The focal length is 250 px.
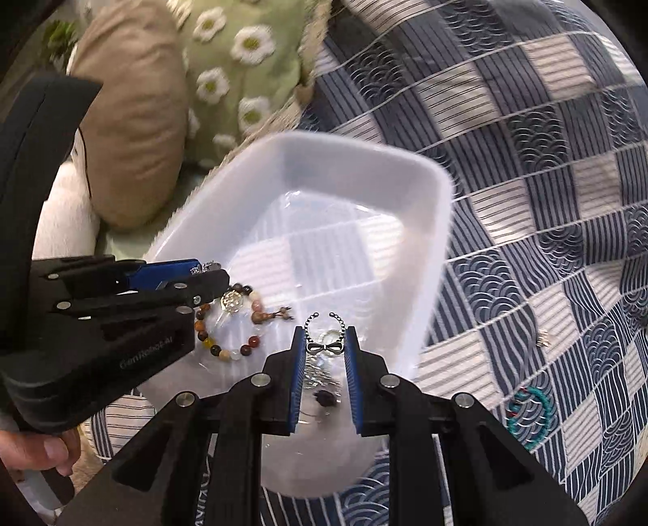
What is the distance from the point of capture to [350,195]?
273 mm

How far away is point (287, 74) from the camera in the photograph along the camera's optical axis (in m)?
0.221

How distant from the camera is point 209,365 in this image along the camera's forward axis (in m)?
0.194

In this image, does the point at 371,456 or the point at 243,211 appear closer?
the point at 371,456

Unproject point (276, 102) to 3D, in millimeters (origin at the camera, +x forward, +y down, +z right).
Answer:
(232, -187, -52)

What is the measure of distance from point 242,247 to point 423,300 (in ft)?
0.627

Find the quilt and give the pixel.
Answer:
[527,182]

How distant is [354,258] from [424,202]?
0.283 feet

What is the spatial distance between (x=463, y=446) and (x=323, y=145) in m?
0.269

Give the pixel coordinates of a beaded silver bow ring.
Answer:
(324,347)

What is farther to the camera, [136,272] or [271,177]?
[271,177]

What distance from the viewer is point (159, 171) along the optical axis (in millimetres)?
199

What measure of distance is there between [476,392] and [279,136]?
1.057 feet

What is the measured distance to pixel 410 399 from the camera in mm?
69

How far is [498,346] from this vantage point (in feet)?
0.589

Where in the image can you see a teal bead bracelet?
(531, 413)

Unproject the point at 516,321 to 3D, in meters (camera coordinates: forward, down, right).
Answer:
(0.188, 0.052, 0.191)

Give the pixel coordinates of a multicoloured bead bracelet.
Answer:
[227,324]

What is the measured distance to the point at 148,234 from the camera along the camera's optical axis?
11.31 inches

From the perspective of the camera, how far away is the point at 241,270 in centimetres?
24.2

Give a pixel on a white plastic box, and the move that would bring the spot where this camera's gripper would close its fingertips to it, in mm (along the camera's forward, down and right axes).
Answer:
[425,259], offset (27, -43, 67)

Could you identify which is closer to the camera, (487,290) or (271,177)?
(487,290)
